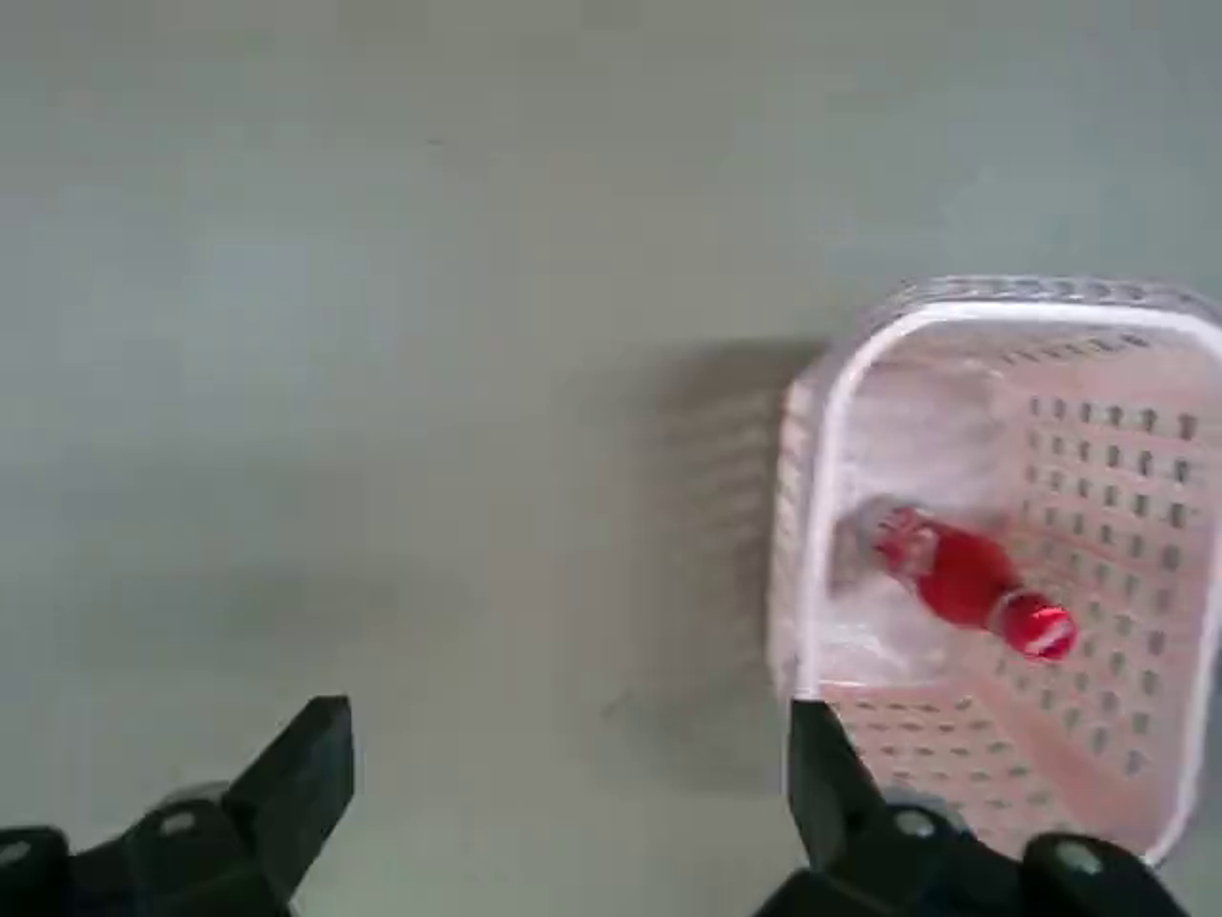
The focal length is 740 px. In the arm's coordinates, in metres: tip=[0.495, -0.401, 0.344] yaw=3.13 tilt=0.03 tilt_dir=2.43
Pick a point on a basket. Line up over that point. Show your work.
Basket: pixel (802, 553)
Going straight down, the gripper lands at: (599, 469)
Offset right in the image ≈ 0.096 m
Offset up in the image ≈ -0.015 m
Image right, in the arm's axes = (cos(yaw), sin(yaw)) = (cos(3.13), sin(3.13)) = (-1.000, 0.012)
Image up, in the arm's axes = (-sin(yaw), cos(yaw)) = (-0.012, -1.000)
Move = offset right × image right + offset up × image up = 0.096 × (-1.000, 0.012) + (-0.015) × (-0.012, -1.000) = (-0.096, 0.016) m
Target = tip + move = (0.495, -0.401) + (-0.096, 0.016) = (0.399, -0.385) m
Length of the move = √((-0.096)² + 0.016²) = 0.097 m
Already lined up (within 0.02 m)? 0.097 ≥ 0.02, so no
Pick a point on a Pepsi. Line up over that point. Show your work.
Pepsi: pixel (967, 581)
Going straight down, the gripper lands at: (599, 469)
Offset right in the image ≈ 0.186 m
Offset up in the image ≈ -0.037 m
Image right, in the arm's axes = (cos(yaw), sin(yaw)) = (cos(3.13), sin(3.13)) = (-1.000, 0.012)
Image up, in the arm's axes = (-sin(yaw), cos(yaw)) = (-0.012, -1.000)
Move = offset right × image right + offset up × image up = 0.186 × (-1.000, 0.012) + (-0.037) × (-0.012, -1.000) = (-0.186, 0.039) m
Target = tip + move = (0.495, -0.401) + (-0.186, 0.039) = (0.309, -0.362) m
Length of the move = √((-0.186)² + 0.039²) = 0.190 m
Already lined up (within 0.02 m)? 0.190 ≥ 0.02, so no
